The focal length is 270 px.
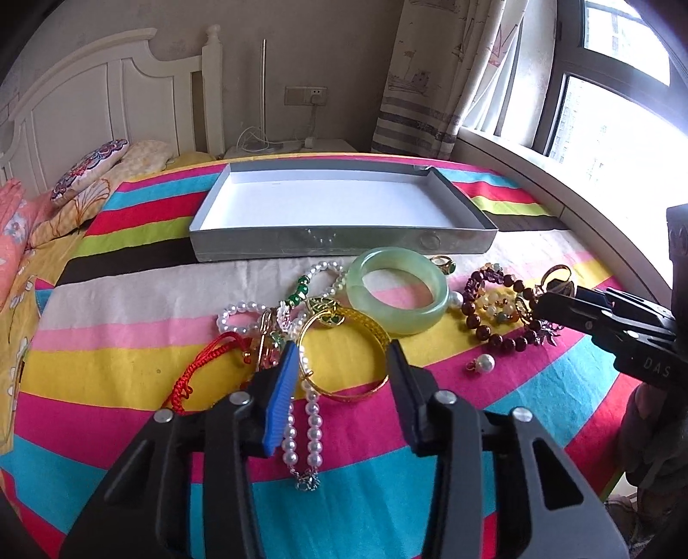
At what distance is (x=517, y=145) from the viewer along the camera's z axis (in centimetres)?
64.1

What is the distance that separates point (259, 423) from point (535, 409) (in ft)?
0.60

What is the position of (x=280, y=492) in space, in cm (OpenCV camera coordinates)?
(-3.1, 10.5, 9.9)

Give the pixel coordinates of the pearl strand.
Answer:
(314, 422)

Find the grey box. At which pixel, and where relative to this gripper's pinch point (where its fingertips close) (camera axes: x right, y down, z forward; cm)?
[344,243], offset (0.2, -6.8, 9.0)

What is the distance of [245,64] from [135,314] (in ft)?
3.60

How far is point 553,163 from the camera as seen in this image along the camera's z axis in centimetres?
60.6

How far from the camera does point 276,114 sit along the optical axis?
3.073 feet

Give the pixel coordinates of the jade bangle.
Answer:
[400, 318]

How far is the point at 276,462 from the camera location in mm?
111

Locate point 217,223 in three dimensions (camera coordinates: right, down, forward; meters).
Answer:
(-0.129, -0.061, 0.247)

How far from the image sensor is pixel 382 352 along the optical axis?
0.17 meters

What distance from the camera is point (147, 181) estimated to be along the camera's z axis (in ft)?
1.13

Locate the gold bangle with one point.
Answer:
[379, 340]

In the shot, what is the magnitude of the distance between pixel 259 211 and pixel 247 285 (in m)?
0.11

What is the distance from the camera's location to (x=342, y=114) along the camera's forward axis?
3.321 feet

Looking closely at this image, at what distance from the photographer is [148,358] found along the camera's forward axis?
140mm

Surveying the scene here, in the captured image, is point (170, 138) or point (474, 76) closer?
point (474, 76)

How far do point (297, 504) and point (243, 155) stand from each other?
1.01 meters

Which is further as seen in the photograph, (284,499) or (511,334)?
(511,334)

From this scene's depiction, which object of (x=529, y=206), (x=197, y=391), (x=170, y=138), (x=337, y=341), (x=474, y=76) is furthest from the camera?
(x=170, y=138)
